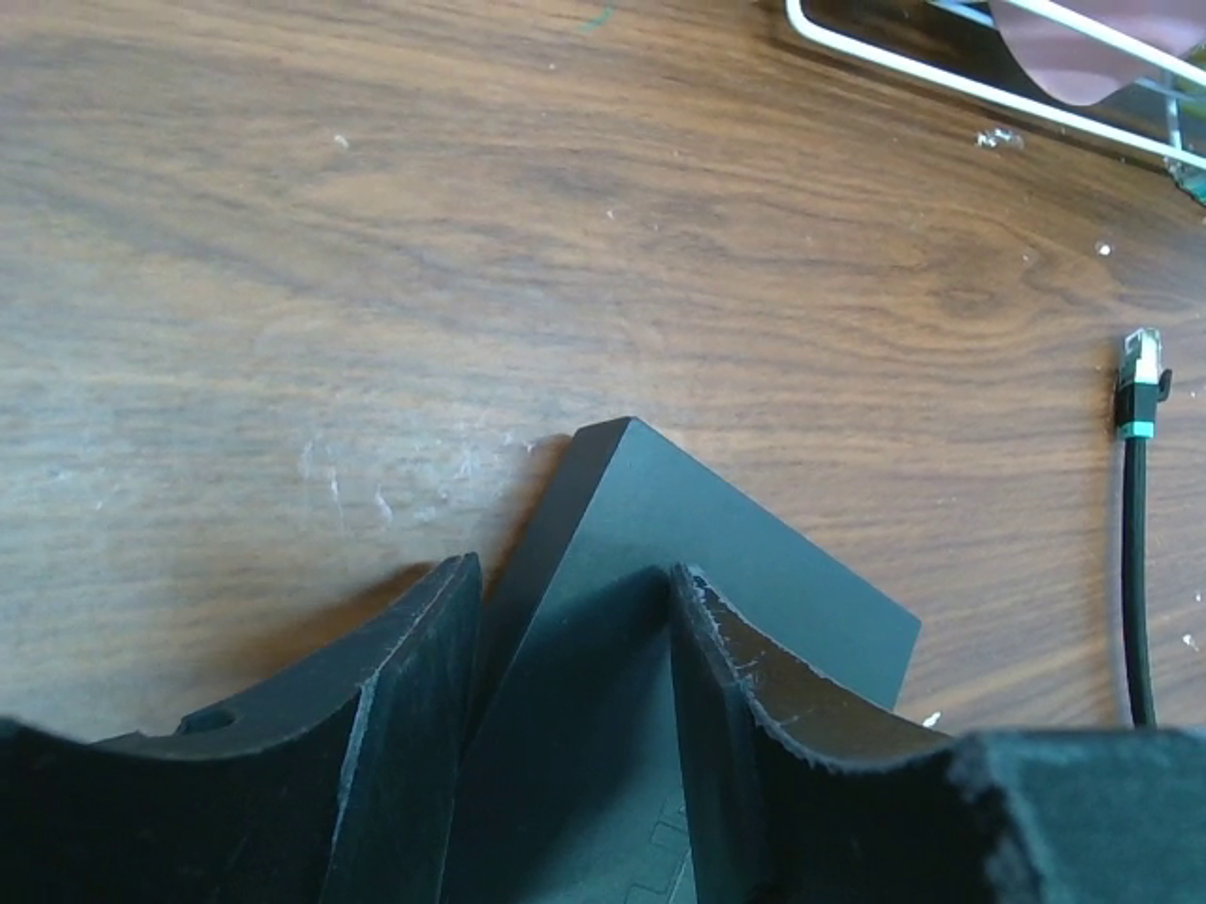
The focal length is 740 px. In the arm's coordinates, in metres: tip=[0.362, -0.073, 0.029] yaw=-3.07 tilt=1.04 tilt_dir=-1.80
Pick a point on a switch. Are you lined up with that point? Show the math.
Switch: at (754, 565)
Where the gripper would land if lowered straight down: (574, 579)
Error right in the image ≈ 0.039 m
Error up in the image ≈ 0.002 m
Image right, in the arm's axes = (cos(yaw), sin(yaw)) = (cos(-3.07), sin(-3.07)) = (-0.997, -0.072)
Image up, in the arm's axes = (-sin(yaw), cos(yaw)) = (0.072, -0.997)
Move = error right × image right + error up × image up = 0.039 × (-0.997, -0.072) + 0.002 × (0.072, -0.997) = (-0.039, -0.005) m
Goal = tip + move = (0.362, -0.073) + (-0.039, -0.005) = (0.323, -0.078) m
Distance to move = √((-0.039)² + (-0.005)²) = 0.039 m
Lined up (within 0.02 m)? 0.039 ≥ 0.02, so no
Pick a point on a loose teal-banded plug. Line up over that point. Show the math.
Loose teal-banded plug: at (1139, 368)
Where the gripper would land if lowered straight down: (574, 579)
Error right in the image ≈ 0.239 m
Error up in the image ≈ 0.075 m
Image right, in the arm's axes = (cos(yaw), sin(yaw)) = (cos(-3.07), sin(-3.07)) = (-0.997, -0.072)
Image up, in the arm's axes = (-sin(yaw), cos(yaw)) = (0.072, -0.997)
Move = error right × image right + error up × image up = 0.239 × (-0.997, -0.072) + 0.075 × (0.072, -0.997) = (-0.233, -0.092) m
Goal = tip + move = (0.362, -0.073) + (-0.233, -0.092) = (0.129, -0.165) m
Distance to move = √((-0.233)² + (-0.092)²) = 0.251 m
Already lined up (within 0.02 m)? 0.251 ≥ 0.02, so no
